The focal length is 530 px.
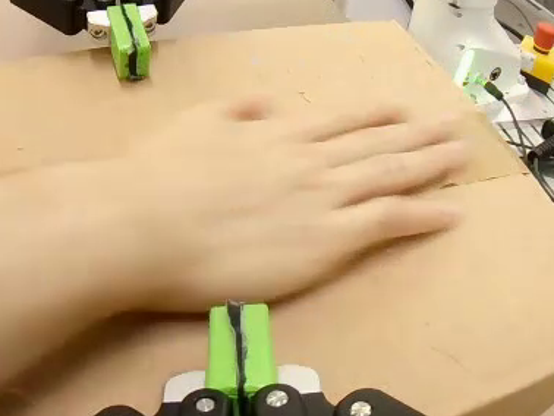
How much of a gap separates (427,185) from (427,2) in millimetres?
510

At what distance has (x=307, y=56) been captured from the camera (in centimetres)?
29.7

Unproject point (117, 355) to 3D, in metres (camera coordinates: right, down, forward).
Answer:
(-0.051, 0.048, 0.163)

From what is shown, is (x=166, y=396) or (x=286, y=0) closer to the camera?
(x=166, y=396)

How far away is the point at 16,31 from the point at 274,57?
37.8 centimetres

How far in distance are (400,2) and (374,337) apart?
76.09 inches

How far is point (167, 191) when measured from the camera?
0.169 m

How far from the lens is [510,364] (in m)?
0.173

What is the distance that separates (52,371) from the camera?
155mm

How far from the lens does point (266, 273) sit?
0.576 feet

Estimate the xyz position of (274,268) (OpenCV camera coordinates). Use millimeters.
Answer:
(-1, 20, 177)

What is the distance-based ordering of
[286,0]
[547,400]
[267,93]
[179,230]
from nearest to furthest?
[179,230] < [547,400] < [267,93] < [286,0]

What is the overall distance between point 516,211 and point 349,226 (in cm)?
8.8

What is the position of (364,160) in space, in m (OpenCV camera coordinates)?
(0.036, -0.019, 0.215)

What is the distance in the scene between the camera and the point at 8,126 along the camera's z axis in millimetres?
236

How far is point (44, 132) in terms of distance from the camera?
0.235 m

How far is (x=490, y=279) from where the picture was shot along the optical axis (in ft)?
0.650

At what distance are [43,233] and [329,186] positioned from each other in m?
0.105

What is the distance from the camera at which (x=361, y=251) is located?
7.87 inches

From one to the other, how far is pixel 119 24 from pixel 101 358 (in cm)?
18.3

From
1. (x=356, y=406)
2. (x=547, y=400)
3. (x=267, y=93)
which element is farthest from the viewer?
(x=267, y=93)

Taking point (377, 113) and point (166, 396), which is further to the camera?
point (377, 113)

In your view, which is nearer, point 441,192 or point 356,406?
point 356,406
